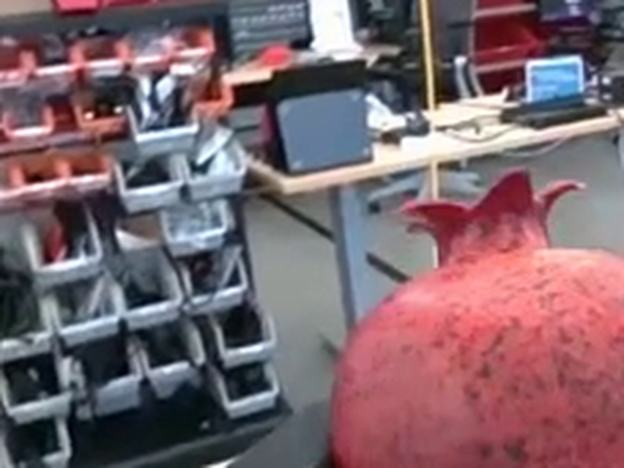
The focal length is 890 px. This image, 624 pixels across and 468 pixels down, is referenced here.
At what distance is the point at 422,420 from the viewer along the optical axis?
3.34 inches

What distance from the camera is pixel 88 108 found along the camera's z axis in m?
2.206

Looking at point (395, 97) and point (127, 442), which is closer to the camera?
point (127, 442)

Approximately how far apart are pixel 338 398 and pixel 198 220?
2.194 metres

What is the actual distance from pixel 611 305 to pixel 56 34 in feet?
7.151

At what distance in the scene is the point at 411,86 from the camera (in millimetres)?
3336

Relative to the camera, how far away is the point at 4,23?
6.812ft

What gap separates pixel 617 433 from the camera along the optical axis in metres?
0.080

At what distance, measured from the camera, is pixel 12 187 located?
2.152 m

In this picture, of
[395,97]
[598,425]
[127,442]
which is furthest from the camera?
[395,97]

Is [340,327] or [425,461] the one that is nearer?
[425,461]

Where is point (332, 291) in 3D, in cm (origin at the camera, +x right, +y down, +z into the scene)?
(9.2, 23.6, 362.5)

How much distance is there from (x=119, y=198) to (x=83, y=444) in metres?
0.635

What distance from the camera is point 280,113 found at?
227.1 centimetres

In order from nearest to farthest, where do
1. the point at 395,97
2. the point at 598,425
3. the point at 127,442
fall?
the point at 598,425 → the point at 127,442 → the point at 395,97

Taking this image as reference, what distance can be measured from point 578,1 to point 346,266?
2.761 metres

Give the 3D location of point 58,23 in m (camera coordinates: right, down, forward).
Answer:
(-0.553, -0.465, 2.107)

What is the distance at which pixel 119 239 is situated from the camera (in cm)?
231.3

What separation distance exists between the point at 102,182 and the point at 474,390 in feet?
7.147

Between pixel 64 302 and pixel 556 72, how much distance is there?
5.234 feet

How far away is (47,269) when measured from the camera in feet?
7.130

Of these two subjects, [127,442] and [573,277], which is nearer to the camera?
[573,277]

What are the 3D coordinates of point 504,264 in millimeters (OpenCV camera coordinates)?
(21, 3, 96)
